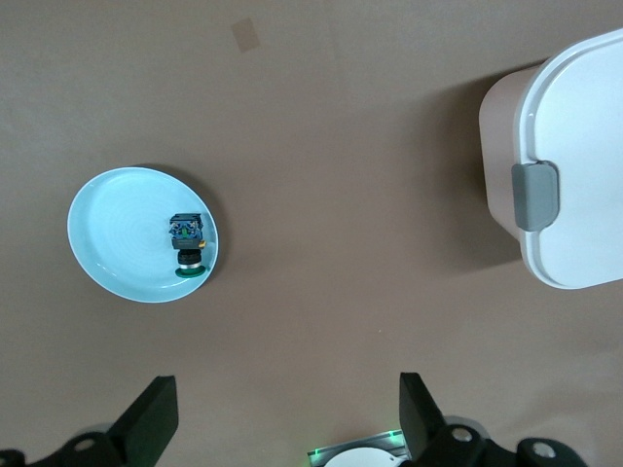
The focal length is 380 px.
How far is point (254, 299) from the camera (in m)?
0.535
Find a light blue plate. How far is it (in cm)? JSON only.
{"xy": [122, 211], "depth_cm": 47.7}
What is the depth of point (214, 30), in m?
0.410
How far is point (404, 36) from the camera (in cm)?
42.2
